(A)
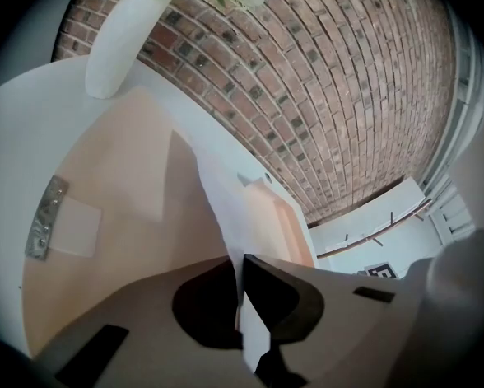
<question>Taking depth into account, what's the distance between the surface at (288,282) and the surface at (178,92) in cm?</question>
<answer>50.2 centimeters.</answer>
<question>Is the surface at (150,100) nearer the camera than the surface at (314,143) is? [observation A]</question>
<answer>Yes.</answer>
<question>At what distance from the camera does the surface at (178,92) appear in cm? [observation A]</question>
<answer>30.5 centimeters.</answer>
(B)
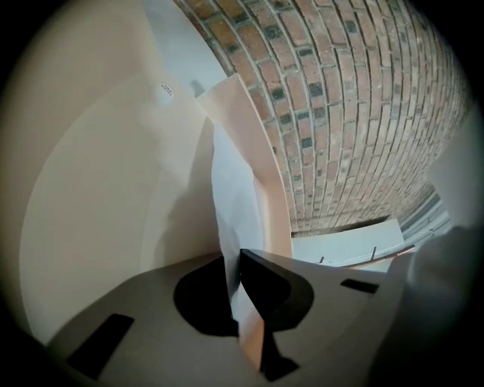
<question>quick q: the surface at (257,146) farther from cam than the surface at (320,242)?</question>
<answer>No.</answer>
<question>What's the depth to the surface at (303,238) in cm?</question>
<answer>100.9 centimeters.</answer>
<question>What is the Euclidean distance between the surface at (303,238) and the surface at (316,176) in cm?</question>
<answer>78.8 centimeters.</answer>
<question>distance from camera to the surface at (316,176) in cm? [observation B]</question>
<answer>49.2 centimeters.</answer>
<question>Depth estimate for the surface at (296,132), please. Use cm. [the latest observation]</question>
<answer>35.5 centimeters.</answer>
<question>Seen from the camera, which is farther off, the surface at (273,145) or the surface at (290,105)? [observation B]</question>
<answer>The surface at (273,145).</answer>
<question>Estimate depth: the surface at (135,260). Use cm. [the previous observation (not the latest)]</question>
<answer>9.1 centimeters.</answer>
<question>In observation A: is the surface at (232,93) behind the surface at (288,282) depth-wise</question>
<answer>Yes.</answer>
